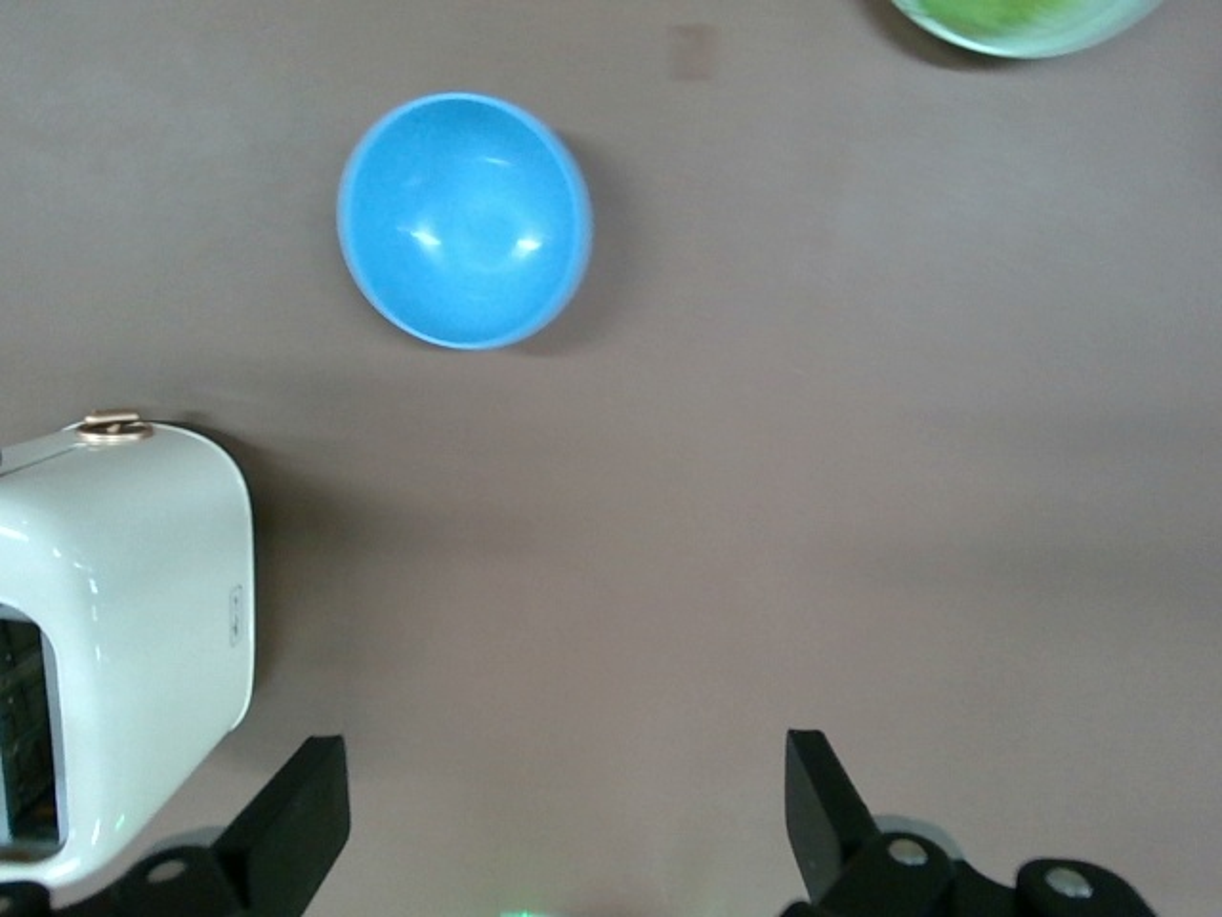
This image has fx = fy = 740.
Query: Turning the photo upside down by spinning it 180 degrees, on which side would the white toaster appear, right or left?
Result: right
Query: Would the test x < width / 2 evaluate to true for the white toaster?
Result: yes
